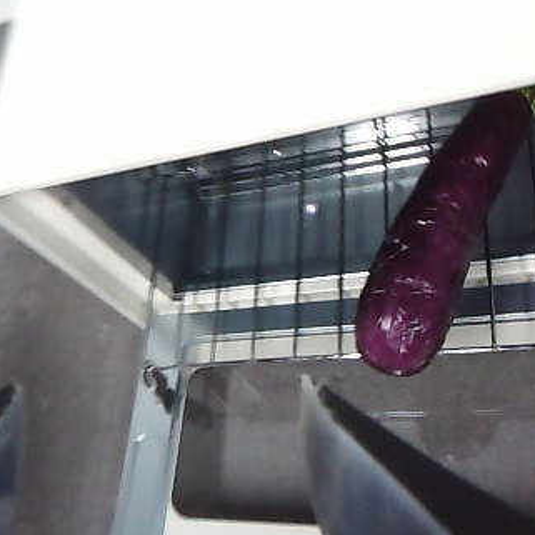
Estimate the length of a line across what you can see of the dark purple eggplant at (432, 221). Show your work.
True size ≈ 3.2 cm
Opposite edges: (402, 210), (475, 239)
Size in the image = √((475 − 402)² + (239 − 210)²) = 79 px
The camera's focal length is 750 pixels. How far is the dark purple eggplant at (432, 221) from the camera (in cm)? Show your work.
Distance = focal length × true size ÷ size in the image = 750 × 3.2 ÷ 79 = 30.4 cm
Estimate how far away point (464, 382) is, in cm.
40.6
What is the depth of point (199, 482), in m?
0.45
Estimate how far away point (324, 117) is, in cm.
27.0
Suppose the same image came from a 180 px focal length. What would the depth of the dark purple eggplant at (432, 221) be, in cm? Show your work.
Distance = focal length × true size ÷ size in the image = 180 × 3.2 ÷ 79 = 7.3 cm
